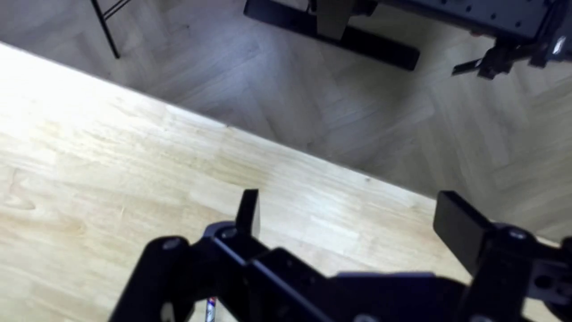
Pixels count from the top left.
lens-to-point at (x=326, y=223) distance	52.5 centimeters
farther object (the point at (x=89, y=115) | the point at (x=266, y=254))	the point at (x=89, y=115)
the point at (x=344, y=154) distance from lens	119.0 centimeters
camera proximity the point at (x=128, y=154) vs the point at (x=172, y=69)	the point at (x=128, y=154)
